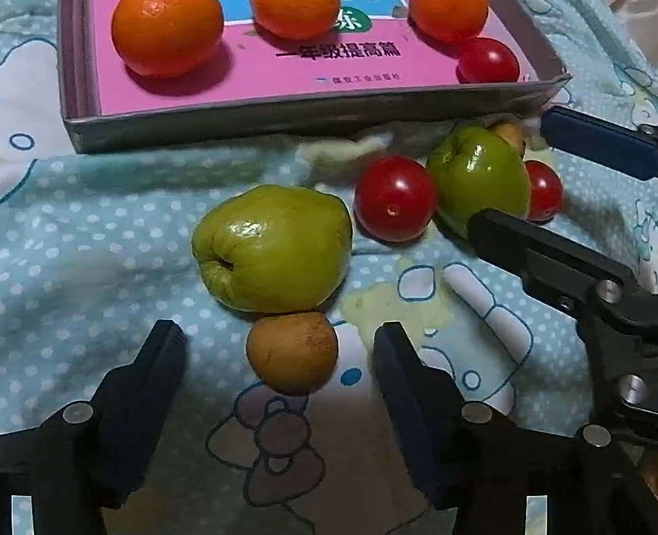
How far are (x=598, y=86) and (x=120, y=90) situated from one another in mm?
311

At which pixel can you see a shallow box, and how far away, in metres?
(293, 109), 0.122 metres

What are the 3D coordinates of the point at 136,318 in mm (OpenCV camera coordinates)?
(-56, 16, 114)

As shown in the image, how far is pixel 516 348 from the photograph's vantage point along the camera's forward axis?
0.165 m

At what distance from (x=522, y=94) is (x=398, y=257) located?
97mm

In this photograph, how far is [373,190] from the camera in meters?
0.142

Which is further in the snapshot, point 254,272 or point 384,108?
point 384,108

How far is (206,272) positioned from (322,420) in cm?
5.9

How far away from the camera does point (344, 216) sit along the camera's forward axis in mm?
127

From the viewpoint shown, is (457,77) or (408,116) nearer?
(408,116)

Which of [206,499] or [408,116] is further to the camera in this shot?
[408,116]

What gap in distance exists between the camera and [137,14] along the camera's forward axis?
0.355ft

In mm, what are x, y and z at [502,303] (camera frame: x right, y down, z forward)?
(75, 17, 172)

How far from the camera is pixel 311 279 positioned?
0.393 feet

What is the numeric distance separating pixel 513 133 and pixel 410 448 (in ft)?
0.495

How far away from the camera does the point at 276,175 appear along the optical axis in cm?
13.8

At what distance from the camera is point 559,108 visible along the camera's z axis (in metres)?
0.150

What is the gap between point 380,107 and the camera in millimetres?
138
